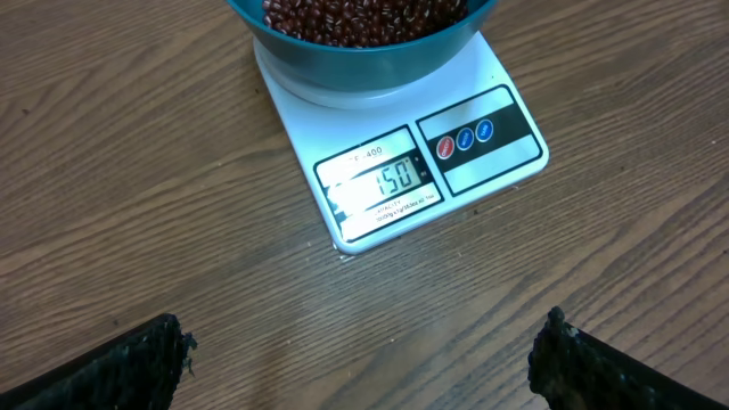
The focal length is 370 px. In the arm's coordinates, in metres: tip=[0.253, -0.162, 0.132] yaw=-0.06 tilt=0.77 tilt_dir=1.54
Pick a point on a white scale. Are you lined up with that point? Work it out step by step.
White scale: at (414, 148)
Where the gripper would land, going straight down: (370, 329)
Gap right in the picture ~ 0.027 m
Gap up in the picture ~ 0.112 m
Picture right, in the arm's axes = (cos(yaw), sin(yaw)) = (cos(-0.06), sin(-0.06)) = (0.998, -0.060)
Picture up, in the arm's axes = (-sin(yaw), cos(yaw)) = (0.060, 0.998)
Move = gap right * picture right + gap up * picture up = 0.027 * (0.998, -0.060) + 0.112 * (0.060, 0.998) = (0.034, 0.110) m
Goal = tip + move = (0.253, -0.162) + (0.034, 0.110) = (0.287, -0.052) m
Length of the move = sqrt(0.034**2 + 0.110**2) = 0.115 m
Lined up (within 0.02 m)? 0.115 >= 0.02, so no
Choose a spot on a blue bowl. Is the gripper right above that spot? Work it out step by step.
Blue bowl: at (345, 68)
Where the gripper would land, going straight down: (370, 329)
Gap right in the picture ~ -0.012 m
Gap up in the picture ~ 0.122 m
Picture right, in the arm's axes = (cos(yaw), sin(yaw)) = (cos(-0.06), sin(-0.06)) = (0.998, -0.060)
Picture up, in the arm's axes = (-sin(yaw), cos(yaw)) = (0.060, 0.998)
Move = gap right * picture right + gap up * picture up = -0.012 * (0.998, -0.060) + 0.122 * (0.060, 0.998) = (-0.005, 0.122) m
Goal = tip + move = (0.253, -0.162) + (-0.005, 0.122) = (0.248, -0.040) m
Length of the move = sqrt((-0.005)**2 + 0.122**2) = 0.122 m
Lined up (within 0.02 m)? 0.122 >= 0.02, so no
